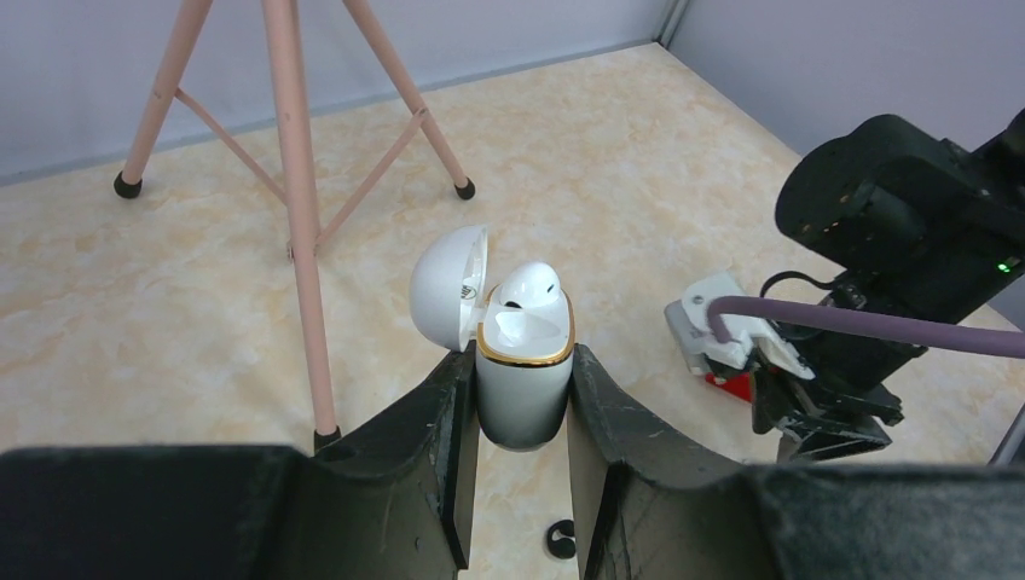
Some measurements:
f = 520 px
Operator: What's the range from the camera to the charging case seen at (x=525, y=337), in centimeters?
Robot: Roughly 11.2 centimeters from the viewpoint.
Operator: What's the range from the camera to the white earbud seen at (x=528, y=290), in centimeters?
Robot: Roughly 11.8 centimeters from the viewpoint.
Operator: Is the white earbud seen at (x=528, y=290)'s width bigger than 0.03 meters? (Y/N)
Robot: N
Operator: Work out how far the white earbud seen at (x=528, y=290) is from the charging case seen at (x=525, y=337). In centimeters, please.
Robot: Somewhere around 1.2 centimeters.
